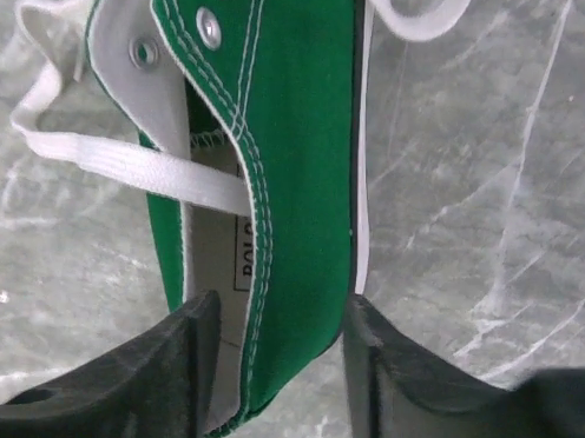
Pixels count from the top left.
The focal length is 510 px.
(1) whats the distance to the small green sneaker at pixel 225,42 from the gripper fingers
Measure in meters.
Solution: About 0.073 m
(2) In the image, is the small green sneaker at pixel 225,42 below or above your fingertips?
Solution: Above
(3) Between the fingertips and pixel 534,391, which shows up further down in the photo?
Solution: Pixel 534,391
